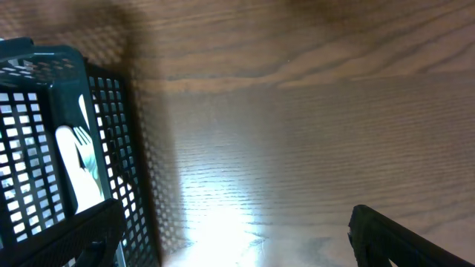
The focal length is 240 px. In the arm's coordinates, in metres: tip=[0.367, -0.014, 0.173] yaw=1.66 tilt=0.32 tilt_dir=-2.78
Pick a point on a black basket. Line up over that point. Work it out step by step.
Black basket: pixel (48, 75)
Spot straight below the gripper: (250, 143)
Gap right in the picture ≈ -0.217 m
Gap up in the picture ≈ 0.077 m
Picture right, in the arm's axes = (cos(yaw), sin(yaw)) = (cos(1.66), sin(1.66)) = (-0.089, 0.996)
Picture up, in the arm's axes = (-sin(yaw), cos(yaw)) = (-0.996, -0.089)
Move = gap right * picture right + gap up * picture up = -0.217 * (-0.089, 0.996) + 0.077 * (-0.996, -0.089) = (-0.057, -0.223) m
Goal = tip + move = (0.367, -0.014) + (-0.057, -0.223) = (0.310, -0.237) m
Distance to move = sqrt((-0.057)^2 + (-0.223)^2) = 0.230 m
Lined up already (within 0.02 m)? 0.230 >= 0.02, so no
